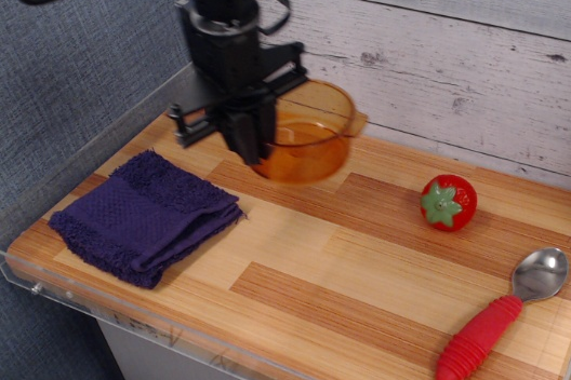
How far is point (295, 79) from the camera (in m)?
0.45
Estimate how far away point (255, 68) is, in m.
0.41
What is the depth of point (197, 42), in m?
0.41
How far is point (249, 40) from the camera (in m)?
0.40
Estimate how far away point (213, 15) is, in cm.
37.6
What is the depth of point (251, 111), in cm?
44.0
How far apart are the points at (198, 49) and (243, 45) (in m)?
0.03
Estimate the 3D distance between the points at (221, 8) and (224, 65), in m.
0.04
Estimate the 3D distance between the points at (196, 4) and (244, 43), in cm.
3.6
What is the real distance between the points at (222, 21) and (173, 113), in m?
0.06
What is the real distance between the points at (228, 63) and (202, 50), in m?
0.02
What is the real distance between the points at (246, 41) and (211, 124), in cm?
5.9
